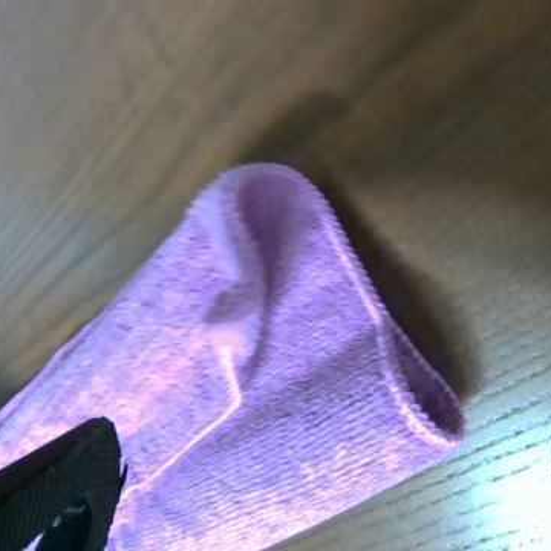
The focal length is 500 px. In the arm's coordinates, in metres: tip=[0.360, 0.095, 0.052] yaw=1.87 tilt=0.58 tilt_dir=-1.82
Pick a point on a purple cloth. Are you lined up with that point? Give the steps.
Purple cloth: pixel (264, 384)
Spot straight below the gripper: (408, 388)
Offset right in the picture ≈ -0.053 m
Offset up in the picture ≈ -0.011 m
Picture right, in the arm's axes = (cos(yaw), sin(yaw)) = (cos(1.87), sin(1.87)) = (-0.295, 0.956)
Picture up, in the arm's axes = (-sin(yaw), cos(yaw)) = (-0.956, -0.295)
Move = offset right × picture right + offset up × picture up = -0.053 × (-0.295, 0.956) + (-0.011) × (-0.956, -0.295) = (0.026, -0.047) m
New position = tip + move = (0.360, 0.095) + (0.026, -0.047) = (0.386, 0.048) m
Distance to move = √(0.026² + (-0.047)²) = 0.054 m
Lined up (within 0.02 m)? 0.054 ≥ 0.02, so no
